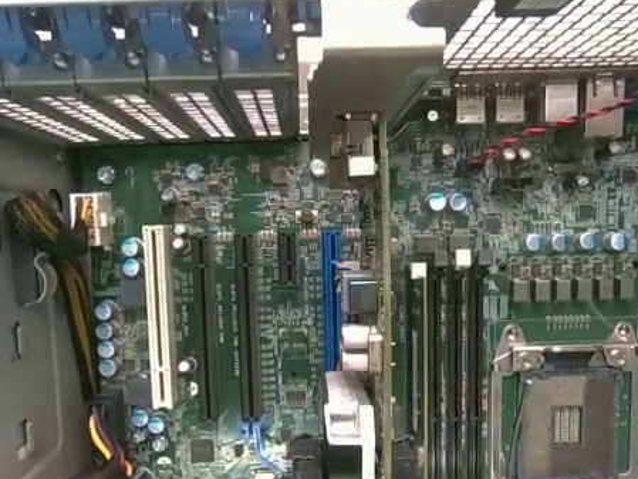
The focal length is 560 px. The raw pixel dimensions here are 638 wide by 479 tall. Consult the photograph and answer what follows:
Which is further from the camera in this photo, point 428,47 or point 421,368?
point 421,368

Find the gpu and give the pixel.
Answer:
(365, 367)

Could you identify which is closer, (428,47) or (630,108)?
(428,47)

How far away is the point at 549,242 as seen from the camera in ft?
0.878

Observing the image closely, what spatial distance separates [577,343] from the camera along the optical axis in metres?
0.270

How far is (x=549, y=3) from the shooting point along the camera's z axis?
0.442 ft

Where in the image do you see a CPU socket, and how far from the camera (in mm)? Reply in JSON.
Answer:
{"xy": [569, 431], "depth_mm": 272}

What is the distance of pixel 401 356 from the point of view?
270mm

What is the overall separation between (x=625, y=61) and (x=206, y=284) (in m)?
0.202

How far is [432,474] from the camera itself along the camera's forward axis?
0.267m

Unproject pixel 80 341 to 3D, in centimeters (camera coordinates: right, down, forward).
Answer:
(-11.2, 4.8, 25.8)

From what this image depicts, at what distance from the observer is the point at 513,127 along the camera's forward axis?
268 millimetres

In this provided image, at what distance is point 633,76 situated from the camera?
9.65 inches

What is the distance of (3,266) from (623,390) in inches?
11.24

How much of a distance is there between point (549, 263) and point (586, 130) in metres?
0.065

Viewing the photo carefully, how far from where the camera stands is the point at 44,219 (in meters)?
0.199

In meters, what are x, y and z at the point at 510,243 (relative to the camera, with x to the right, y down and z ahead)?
(0.093, 0.002, 0.272)

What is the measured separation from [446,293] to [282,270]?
8.0cm
